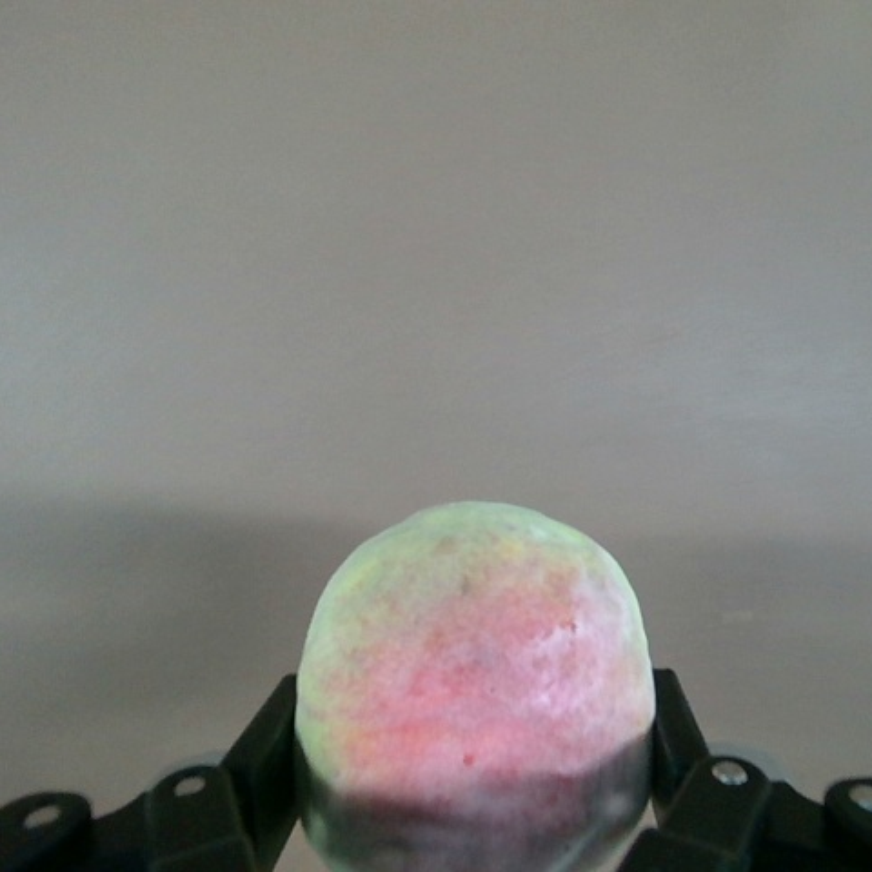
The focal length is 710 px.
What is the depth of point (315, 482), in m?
0.315
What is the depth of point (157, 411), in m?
0.307
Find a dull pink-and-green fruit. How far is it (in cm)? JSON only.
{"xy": [475, 713], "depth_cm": 11.8}
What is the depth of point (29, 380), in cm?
30.0
